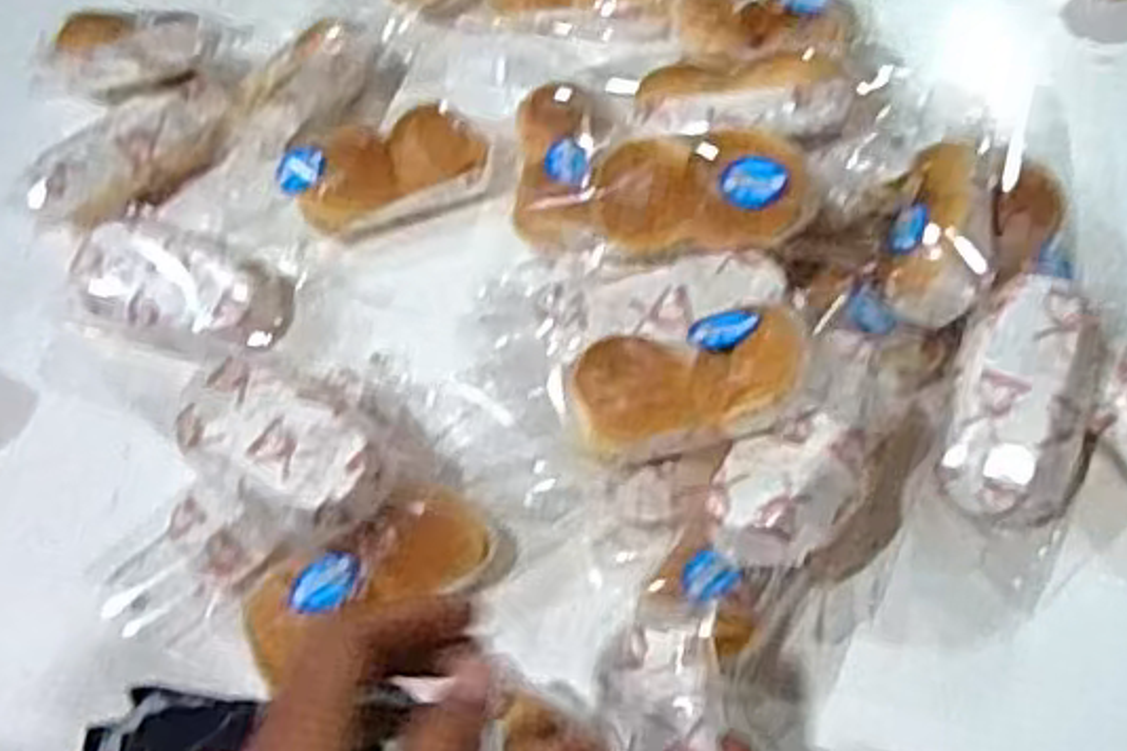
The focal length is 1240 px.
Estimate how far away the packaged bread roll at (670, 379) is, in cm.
66.5
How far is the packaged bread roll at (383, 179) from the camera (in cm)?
85.9
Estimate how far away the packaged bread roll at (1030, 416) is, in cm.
71.2
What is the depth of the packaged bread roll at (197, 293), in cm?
80.9
